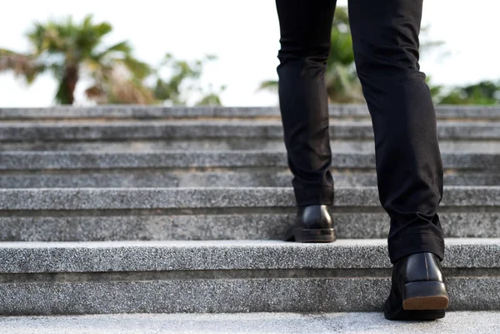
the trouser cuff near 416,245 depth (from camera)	1.36 m
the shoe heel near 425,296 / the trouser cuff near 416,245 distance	0.09 m
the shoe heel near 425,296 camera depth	1.34 m
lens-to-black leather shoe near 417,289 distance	1.34 m
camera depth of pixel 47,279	1.57 m
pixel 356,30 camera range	1.44 m
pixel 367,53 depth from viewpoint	1.42 m
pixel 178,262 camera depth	1.57 m
